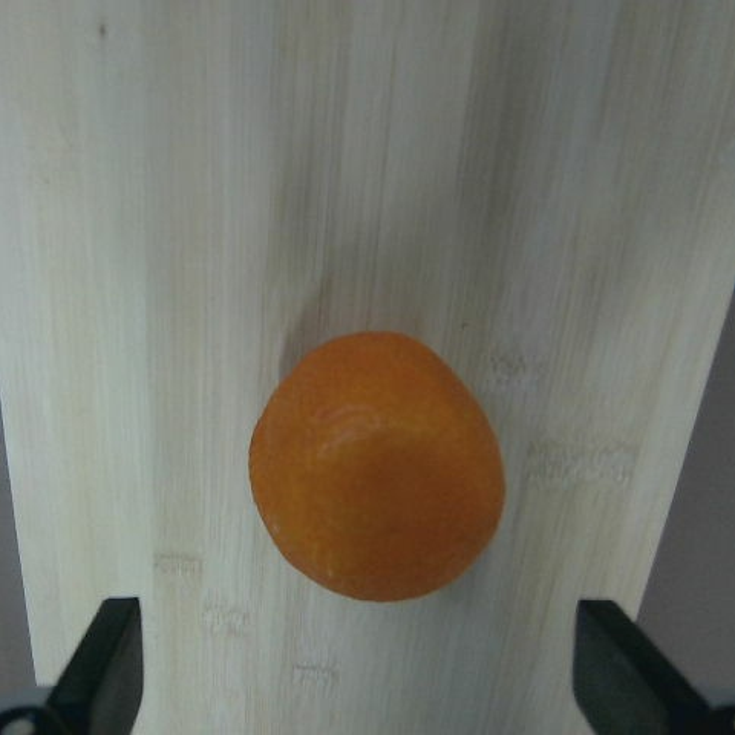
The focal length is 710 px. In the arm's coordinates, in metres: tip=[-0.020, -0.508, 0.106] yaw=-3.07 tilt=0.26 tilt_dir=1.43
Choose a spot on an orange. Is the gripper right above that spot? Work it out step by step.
Orange: at (375, 470)
Where the gripper would land: (349, 547)
Error right in the image ≈ 0.007 m
Error up in the image ≈ 0.021 m
Image right, in the arm's axes = (cos(yaw), sin(yaw)) = (cos(-3.07), sin(-3.07)) = (-0.997, -0.072)
Image up, in the arm's axes = (-sin(yaw), cos(yaw)) = (0.072, -0.997)
Move = error right × image right + error up × image up = 0.007 × (-0.997, -0.072) + 0.021 × (0.072, -0.997) = (-0.005, -0.021) m
Target = tip + move = (-0.020, -0.508) + (-0.005, -0.021) = (-0.025, -0.529) m
Distance to move = √((-0.005)² + (-0.021)²) = 0.022 m
Lined up (within 0.02 m)? 0.022 ≥ 0.02, so no
